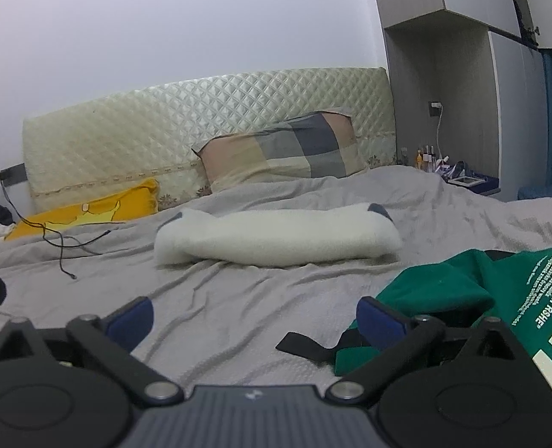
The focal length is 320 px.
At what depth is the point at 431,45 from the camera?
150.5 cm

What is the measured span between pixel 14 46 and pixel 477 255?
72.83 inches

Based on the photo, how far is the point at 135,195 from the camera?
43.68 inches

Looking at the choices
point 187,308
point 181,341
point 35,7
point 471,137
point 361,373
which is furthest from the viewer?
point 471,137

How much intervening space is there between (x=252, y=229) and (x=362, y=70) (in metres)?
1.237

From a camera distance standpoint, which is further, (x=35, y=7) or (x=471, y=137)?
(x=471, y=137)

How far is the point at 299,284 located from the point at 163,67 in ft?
3.956

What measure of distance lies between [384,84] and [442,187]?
2.708 ft

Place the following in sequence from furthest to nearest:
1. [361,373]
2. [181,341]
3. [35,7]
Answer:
[35,7] > [181,341] > [361,373]

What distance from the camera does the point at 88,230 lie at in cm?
84.0

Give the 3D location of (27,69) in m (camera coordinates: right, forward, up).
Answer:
(-1.152, 0.997, 0.735)

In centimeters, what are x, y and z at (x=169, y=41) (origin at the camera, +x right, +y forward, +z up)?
(-47.6, 120.7, 84.0)

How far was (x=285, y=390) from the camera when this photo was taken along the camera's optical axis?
57mm

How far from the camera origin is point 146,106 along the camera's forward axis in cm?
119.1

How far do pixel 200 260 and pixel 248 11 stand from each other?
1276 mm

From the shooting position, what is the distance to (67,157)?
112.2 centimetres

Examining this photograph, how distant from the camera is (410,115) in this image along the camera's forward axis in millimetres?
1596

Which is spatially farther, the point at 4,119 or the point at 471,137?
the point at 471,137

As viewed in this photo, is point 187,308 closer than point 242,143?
Yes

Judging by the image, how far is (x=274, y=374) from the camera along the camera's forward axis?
31.2 centimetres

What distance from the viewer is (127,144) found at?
1199 mm

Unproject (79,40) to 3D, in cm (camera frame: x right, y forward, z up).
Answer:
(-88.7, 106.1, 85.7)

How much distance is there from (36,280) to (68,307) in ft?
0.776
